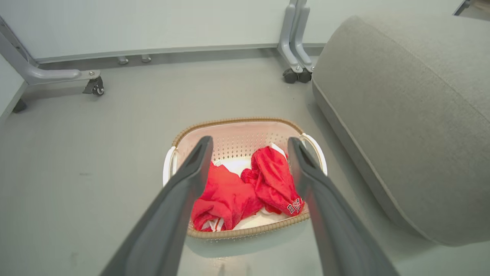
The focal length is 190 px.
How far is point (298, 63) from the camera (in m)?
0.805
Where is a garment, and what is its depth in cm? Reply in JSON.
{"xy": [269, 177], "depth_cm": 40.9}
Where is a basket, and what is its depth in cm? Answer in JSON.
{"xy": [242, 134], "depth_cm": 47.0}
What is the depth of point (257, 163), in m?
0.444
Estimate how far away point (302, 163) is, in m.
0.086
